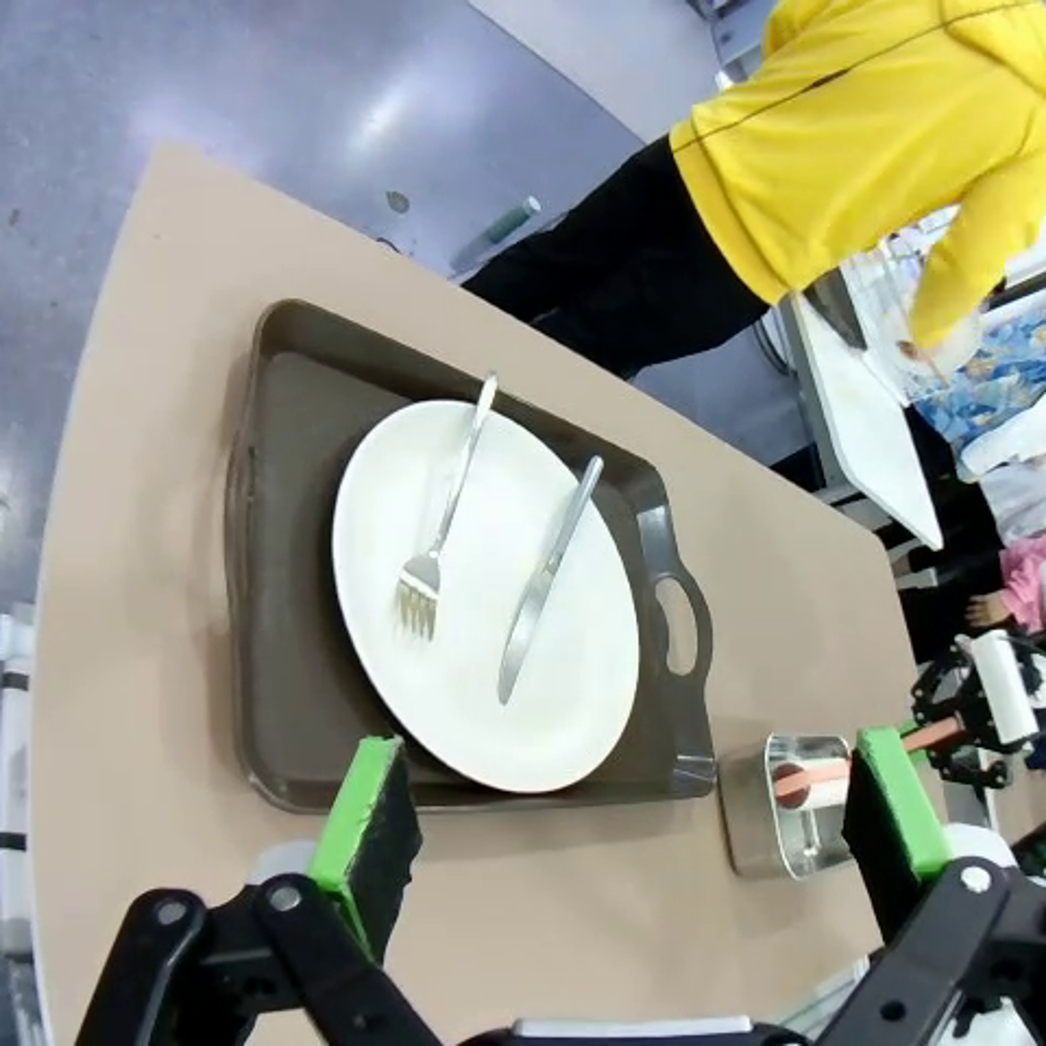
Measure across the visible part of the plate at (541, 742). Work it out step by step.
Real span ≈ 25.2 cm
Opposite edges: (400, 410), (569, 783)
Apparent span = √((569 - 400)² + (783 - 410)²) = 409 px
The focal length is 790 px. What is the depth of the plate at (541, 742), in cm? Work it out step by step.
Depth = focal length × real span / apparent span = 790 × 25.2 / 409 = 48.7 cm
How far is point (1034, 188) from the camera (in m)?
0.879
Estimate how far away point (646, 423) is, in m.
0.760
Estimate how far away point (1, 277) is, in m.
0.981
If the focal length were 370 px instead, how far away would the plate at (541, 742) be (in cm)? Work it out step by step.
Depth = focal length × real span / apparent span = 370 × 25.2 / 409 = 22.8 cm
